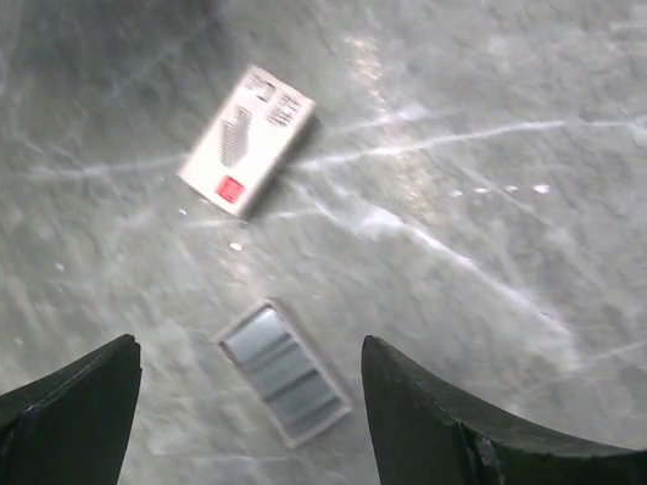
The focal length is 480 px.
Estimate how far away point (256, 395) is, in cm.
20.6
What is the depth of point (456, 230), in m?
0.18
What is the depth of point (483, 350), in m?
0.18
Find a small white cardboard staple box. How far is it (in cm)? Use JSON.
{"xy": [263, 115], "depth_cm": 18.5}
